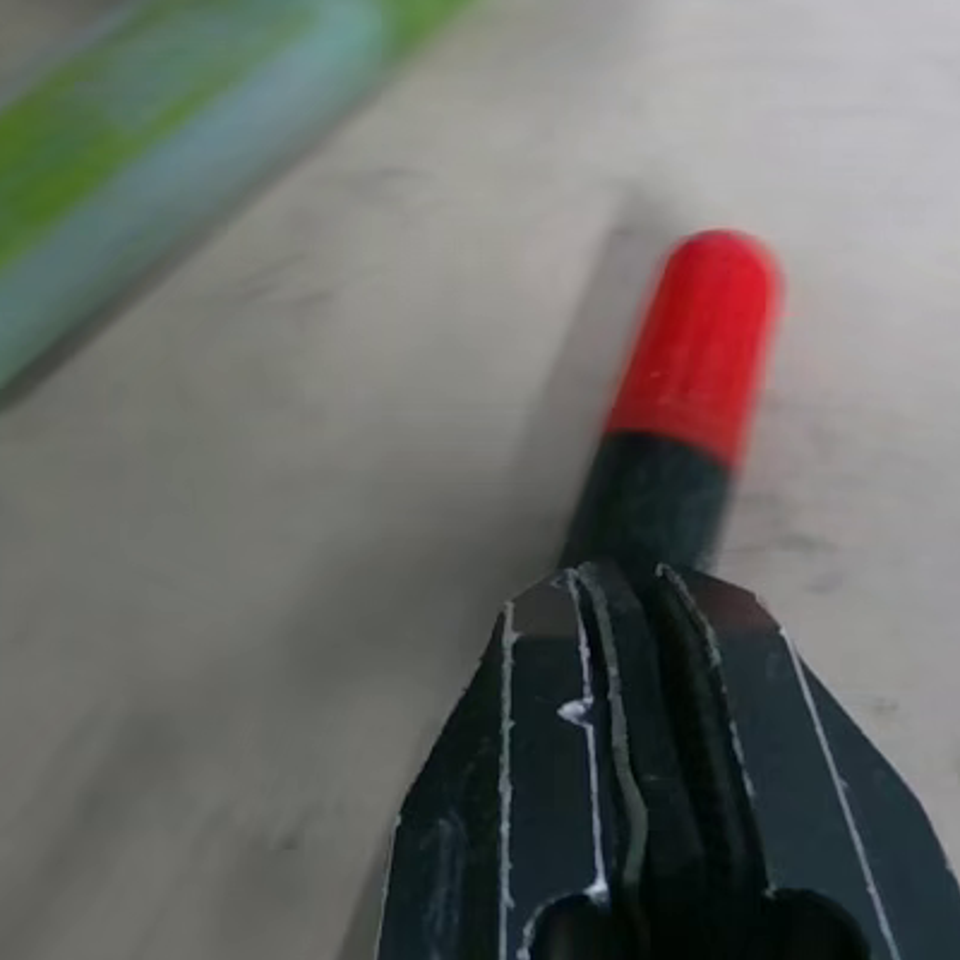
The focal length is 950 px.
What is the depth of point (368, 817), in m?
0.09
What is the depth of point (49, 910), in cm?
8.7
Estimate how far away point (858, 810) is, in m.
0.06
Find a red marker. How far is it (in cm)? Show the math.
Position in the image: (692, 370)
Edges: (619, 388), (748, 432)
Size in pixels = √((748 - 619)² + (432 - 388)²) = 136 px
Actual size ≈ 1.6 cm
Depth = focal length × actual size / size in pixels = 950 × 1.6 / 136 = 11.2 cm
